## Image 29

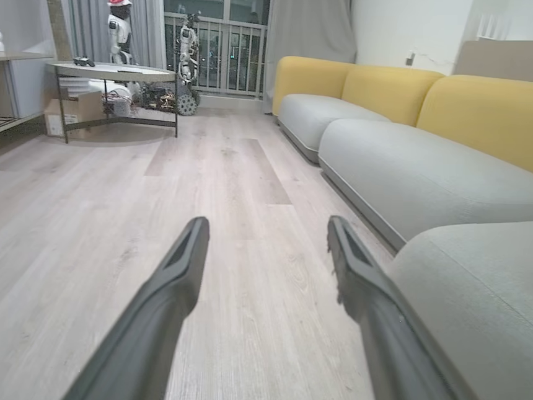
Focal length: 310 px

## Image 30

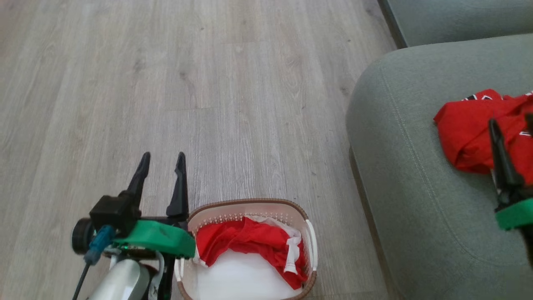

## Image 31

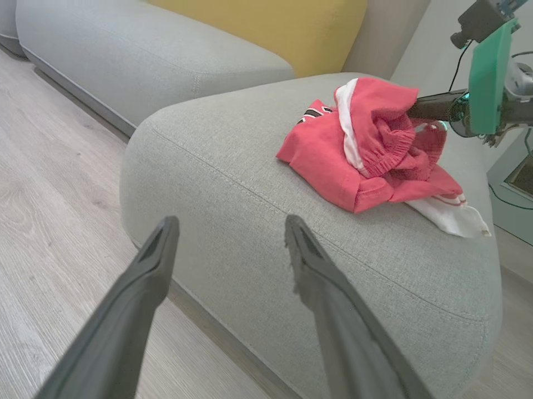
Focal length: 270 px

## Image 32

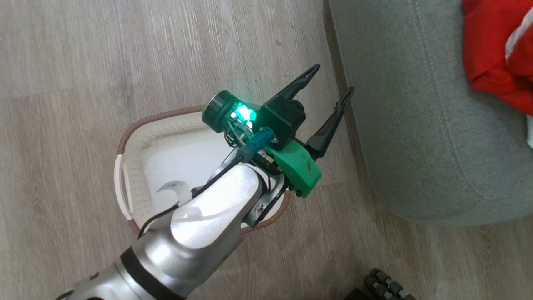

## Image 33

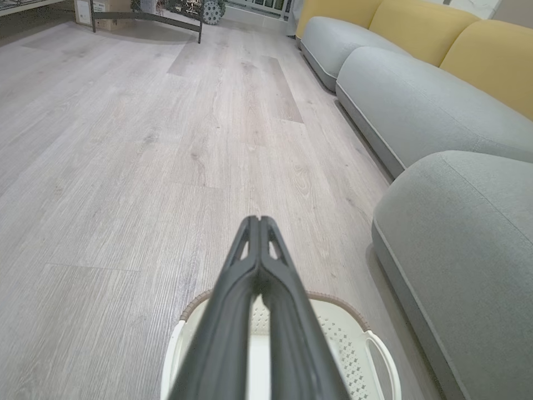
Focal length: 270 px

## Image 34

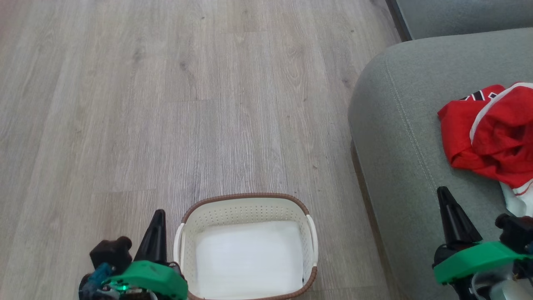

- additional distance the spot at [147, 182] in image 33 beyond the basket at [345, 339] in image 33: 1.0 ft
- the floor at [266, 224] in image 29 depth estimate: 4.1 ft
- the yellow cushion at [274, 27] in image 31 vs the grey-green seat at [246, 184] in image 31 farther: the yellow cushion
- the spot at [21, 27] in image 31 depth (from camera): 3.2 ft
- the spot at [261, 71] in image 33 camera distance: 6.0 ft
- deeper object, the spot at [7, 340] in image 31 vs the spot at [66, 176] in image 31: the spot at [66, 176] in image 31
